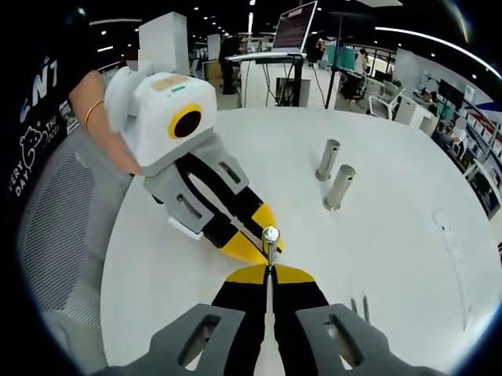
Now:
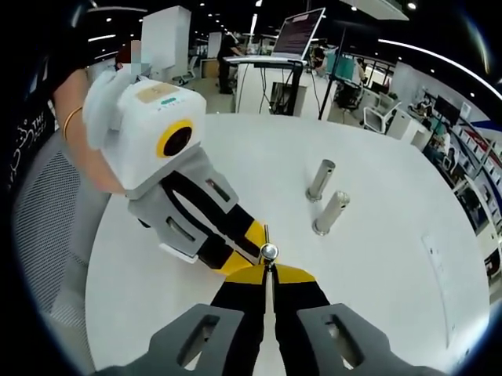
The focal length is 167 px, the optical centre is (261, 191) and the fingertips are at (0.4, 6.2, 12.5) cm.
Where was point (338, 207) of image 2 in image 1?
[345, 180]
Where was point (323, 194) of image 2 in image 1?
[331, 173]
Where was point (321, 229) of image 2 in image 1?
[332, 205]
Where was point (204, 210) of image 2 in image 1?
[215, 190]
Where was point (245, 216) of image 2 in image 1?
[254, 198]
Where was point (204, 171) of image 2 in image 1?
[217, 155]
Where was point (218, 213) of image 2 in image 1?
[228, 194]
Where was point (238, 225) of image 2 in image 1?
[246, 207]
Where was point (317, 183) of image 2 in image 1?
[324, 163]
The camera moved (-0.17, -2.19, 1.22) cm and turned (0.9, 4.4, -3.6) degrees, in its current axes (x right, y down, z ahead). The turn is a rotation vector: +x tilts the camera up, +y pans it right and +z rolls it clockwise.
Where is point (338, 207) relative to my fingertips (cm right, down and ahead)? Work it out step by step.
Same point in image 1: (345, 180)
Lens distortion: too large to triangulate
Depth by eye ≈ 16.5 cm
Right of the camera ≈ 8.2 cm
Down from the camera ≈ 1.7 cm
Offset = (right, down, depth) - fingertips = (8.2, 1.7, 16.5) - (0.4, 6.2, 12.5) = (7.8, -4.5, 4.0) cm
Between the fingers? no
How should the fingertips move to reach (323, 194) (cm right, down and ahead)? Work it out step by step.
Same point in image 1: (331, 173)
Lens distortion: small
Corrected for the turn = (331, 173) rotated by (-0.9, -4.4, 3.6) degrees = (317, 180)
Disparity in y = 180 - 194 = -14 px
Pixels from centre = 180 - 191 = -11 px
Depth = (focal length * move down - pixels from centre * move ahead) / disparity = (167 * (-2.19) - (-11) * 1.22) / (-14) = (-365.73 - (-13.42)) / (-14) = -352.31 / (-14) = 25.2 cm
Right of the camera ≈ 9.8 cm
Down from the camera ≈ 0.5 cm
Offset = (right, down, depth) - fingertips = (9.8, 0.5, 25.2) - (0.4, 6.2, 12.5) = (9.4, -5.7, 12.7) cm
Between the fingers? no
